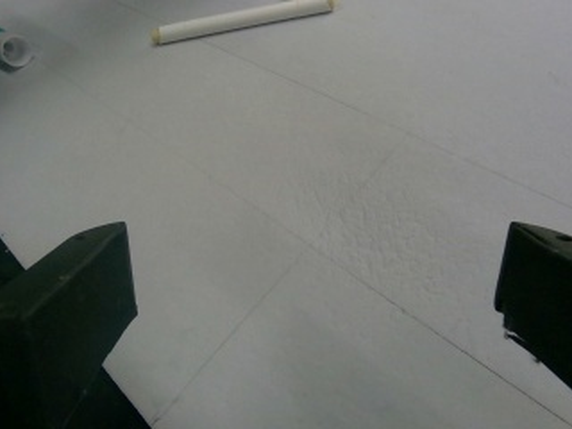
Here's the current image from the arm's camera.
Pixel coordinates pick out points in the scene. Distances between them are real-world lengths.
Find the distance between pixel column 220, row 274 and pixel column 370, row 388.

89 mm

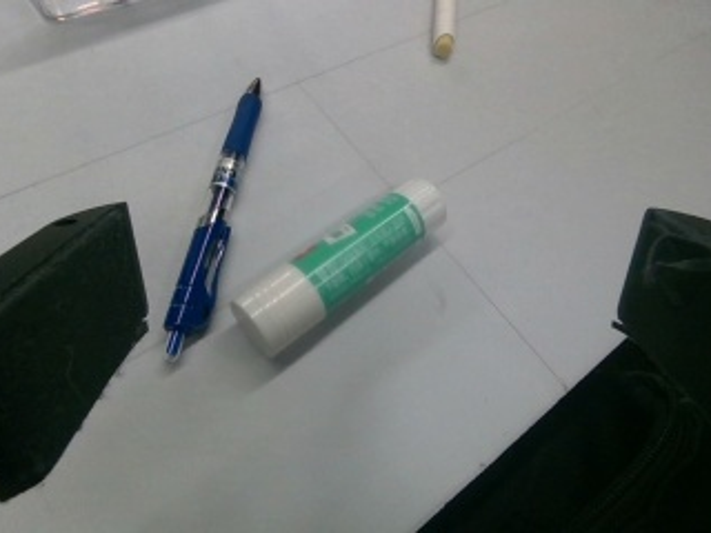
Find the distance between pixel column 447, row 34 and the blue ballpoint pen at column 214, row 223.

181 mm

